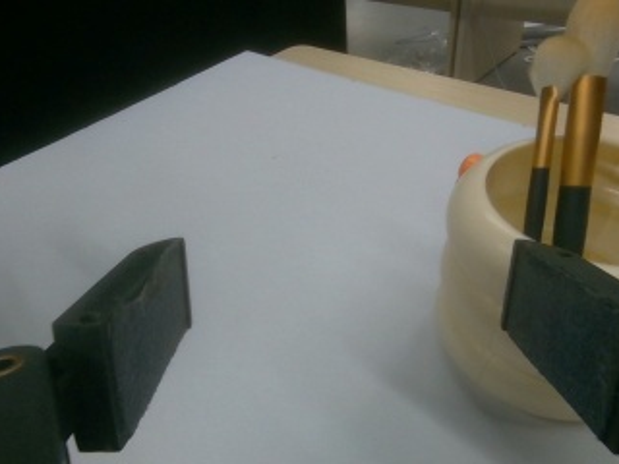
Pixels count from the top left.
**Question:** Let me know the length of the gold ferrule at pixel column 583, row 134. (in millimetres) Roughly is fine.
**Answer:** 44 mm

